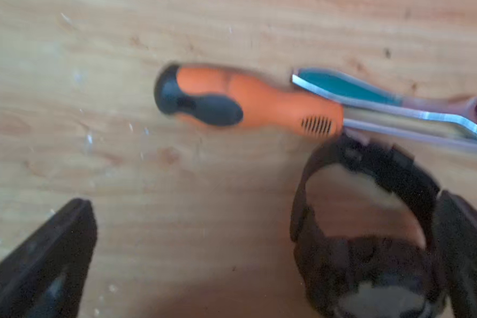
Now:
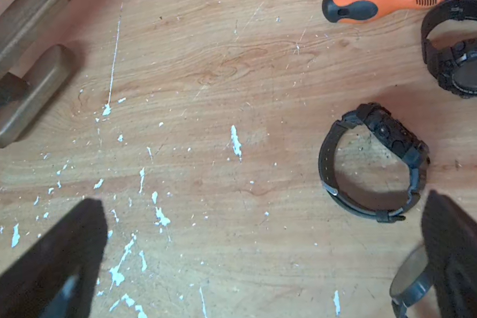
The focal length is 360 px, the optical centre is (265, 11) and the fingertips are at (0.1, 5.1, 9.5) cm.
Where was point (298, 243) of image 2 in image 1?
out of view
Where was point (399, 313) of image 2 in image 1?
out of view
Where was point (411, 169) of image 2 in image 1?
out of view
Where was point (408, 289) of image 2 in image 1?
out of view
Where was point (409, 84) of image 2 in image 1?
[256, 272]
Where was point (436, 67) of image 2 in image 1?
[314, 270]
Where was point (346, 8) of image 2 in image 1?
[193, 99]
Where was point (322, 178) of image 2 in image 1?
out of view
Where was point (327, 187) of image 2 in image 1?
out of view
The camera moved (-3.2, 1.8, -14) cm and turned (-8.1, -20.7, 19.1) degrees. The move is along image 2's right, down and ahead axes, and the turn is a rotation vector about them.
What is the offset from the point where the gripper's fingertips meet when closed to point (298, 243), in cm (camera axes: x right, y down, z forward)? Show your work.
In image 1: out of view, so can't triangulate
Depth ≈ 27.8 cm
Right of the camera ≈ 2.5 cm
Down from the camera ≈ 16.8 cm
Offset = (right, down, depth) − fingertips = (2.5, 16.8, 27.8) − (0.1, 5.1, 9.5) = (2.4, 11.7, 18.3) cm
Is that point where the fingertips would close? no
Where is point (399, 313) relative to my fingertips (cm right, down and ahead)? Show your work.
In image 1: out of view, so can't triangulate
Depth ≈ 21.2 cm
Right of the camera ≈ 7.9 cm
Down from the camera ≈ 16.6 cm
Offset = (right, down, depth) − fingertips = (7.9, 16.6, 21.2) − (0.1, 5.1, 9.5) = (7.8, 11.5, 11.7) cm
Is that point where the fingertips would close? no
